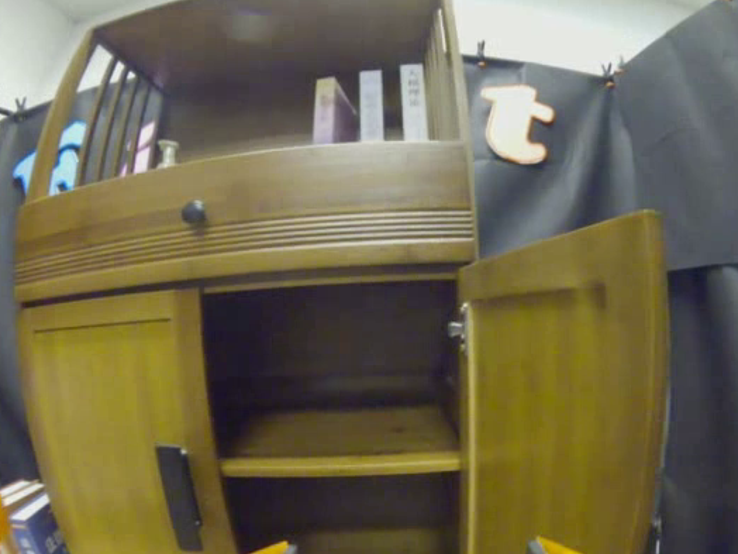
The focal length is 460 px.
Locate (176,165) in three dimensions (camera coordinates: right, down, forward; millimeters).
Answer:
(-215, -152, 462)

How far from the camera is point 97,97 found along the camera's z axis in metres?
0.614

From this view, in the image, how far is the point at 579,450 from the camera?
206mm

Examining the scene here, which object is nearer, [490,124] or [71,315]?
[71,315]

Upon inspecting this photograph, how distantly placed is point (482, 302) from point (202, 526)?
1.373 ft

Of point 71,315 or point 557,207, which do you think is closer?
point 71,315

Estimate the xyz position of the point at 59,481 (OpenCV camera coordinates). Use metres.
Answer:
(-0.419, 0.265, 0.425)

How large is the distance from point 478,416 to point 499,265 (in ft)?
0.558

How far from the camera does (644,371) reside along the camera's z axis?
0.523ft

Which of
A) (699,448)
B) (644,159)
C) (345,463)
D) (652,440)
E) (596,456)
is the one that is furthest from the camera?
(644,159)

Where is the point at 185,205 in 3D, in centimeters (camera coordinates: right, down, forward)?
(-19.7, -9.6, 45.3)

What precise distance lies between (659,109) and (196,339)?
1168 mm

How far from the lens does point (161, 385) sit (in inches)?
17.19

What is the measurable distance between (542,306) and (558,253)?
0.144ft

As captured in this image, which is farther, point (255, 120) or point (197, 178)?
point (255, 120)

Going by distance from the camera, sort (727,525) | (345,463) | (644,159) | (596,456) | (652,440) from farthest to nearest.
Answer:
(644,159) > (727,525) > (345,463) > (596,456) > (652,440)

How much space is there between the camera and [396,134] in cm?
74.4

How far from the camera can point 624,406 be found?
0.557 ft

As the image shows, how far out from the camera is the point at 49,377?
43.9 centimetres

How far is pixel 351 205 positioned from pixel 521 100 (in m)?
0.891

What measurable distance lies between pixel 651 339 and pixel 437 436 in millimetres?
408

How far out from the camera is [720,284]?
0.710m

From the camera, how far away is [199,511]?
0.418m
